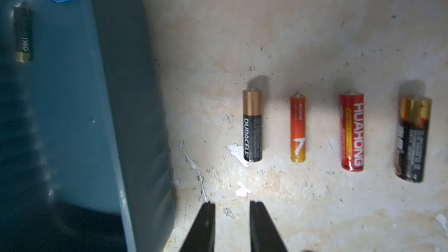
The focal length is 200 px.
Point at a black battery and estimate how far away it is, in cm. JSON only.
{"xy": [415, 105], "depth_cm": 12.1}
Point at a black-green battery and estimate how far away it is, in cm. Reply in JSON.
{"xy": [23, 19], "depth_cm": 17.5}
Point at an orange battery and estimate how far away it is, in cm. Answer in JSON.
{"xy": [297, 99], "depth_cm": 13.7}
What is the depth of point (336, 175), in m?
0.15
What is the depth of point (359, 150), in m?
0.13
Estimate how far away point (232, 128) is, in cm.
15.9
